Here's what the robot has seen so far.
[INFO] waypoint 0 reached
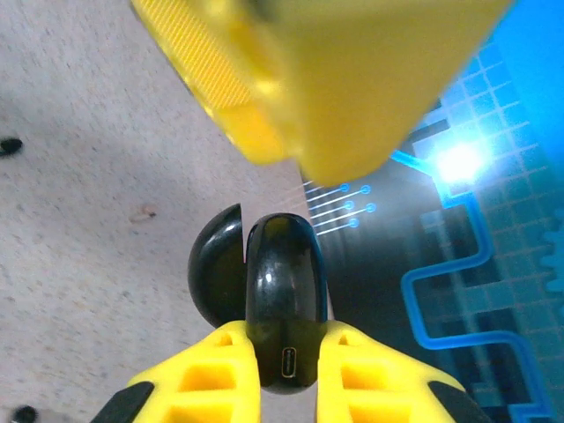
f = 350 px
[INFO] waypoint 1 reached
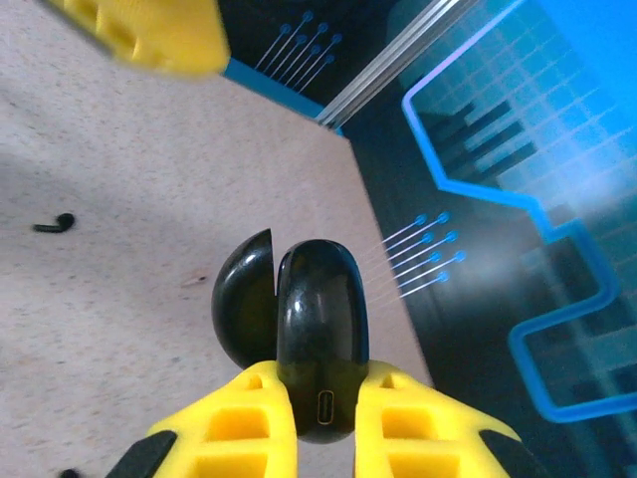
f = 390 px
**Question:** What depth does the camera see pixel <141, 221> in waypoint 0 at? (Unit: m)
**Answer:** The camera is 0.371 m from pixel <141, 221> in waypoint 0.

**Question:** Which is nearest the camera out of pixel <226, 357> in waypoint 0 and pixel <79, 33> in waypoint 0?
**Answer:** Pixel <226, 357> in waypoint 0 is nearer.

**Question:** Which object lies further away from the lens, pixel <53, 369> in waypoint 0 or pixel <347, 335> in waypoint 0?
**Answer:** The more distant is pixel <53, 369> in waypoint 0.

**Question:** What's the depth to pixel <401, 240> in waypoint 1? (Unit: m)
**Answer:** Looks like 0.717 m.

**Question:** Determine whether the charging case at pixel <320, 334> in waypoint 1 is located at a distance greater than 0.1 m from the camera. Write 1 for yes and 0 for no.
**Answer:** 0

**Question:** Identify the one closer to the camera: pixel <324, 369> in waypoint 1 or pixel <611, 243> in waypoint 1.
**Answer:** Pixel <324, 369> in waypoint 1 is nearer the lens.

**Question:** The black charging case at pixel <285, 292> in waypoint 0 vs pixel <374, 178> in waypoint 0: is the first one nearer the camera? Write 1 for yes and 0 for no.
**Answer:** 1

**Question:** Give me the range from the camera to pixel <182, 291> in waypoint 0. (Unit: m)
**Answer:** Roughly 0.388 m from the viewpoint.

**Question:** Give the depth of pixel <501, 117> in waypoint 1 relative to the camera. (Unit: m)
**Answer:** Approximately 0.620 m.

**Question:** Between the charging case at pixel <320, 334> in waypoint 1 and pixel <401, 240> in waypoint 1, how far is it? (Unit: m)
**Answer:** I get 0.657 m.

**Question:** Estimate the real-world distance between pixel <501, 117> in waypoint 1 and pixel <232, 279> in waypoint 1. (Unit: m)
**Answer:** Somewhere around 0.643 m.

